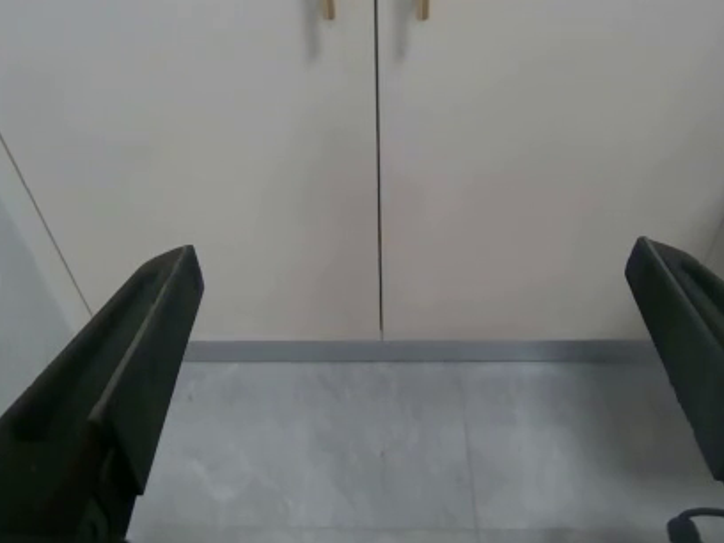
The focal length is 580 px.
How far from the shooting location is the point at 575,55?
0.550 m

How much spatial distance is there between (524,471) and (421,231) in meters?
0.392

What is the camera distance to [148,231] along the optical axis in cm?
71.1

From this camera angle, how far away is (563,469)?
2.687 feet

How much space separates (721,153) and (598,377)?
17.04 inches

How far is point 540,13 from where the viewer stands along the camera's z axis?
1.719 feet

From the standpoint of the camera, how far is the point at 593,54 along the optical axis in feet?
1.798

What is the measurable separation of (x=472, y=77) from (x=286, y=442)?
58.9 centimetres

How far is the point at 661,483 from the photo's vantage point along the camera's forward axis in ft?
2.615

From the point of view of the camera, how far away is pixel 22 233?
2.352ft

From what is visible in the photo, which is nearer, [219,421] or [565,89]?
[565,89]

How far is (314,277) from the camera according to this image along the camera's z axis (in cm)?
76.2

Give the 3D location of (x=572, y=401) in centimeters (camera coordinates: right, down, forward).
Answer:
(33.0, 20.6, 89.6)

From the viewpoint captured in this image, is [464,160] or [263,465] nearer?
[464,160]

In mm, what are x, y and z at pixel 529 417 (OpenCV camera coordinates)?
(259, 228, 882)

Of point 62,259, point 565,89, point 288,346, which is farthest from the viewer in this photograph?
point 288,346

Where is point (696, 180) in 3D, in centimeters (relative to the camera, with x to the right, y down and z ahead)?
(37.6, -10.2, 64.2)

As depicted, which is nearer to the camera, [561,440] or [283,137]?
[283,137]

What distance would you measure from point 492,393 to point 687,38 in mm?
571

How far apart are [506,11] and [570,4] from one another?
0.057 metres

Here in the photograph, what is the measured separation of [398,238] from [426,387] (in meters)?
0.322

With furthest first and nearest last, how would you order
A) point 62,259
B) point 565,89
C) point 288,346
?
point 288,346 > point 62,259 > point 565,89

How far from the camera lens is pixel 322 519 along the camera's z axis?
30.96 inches
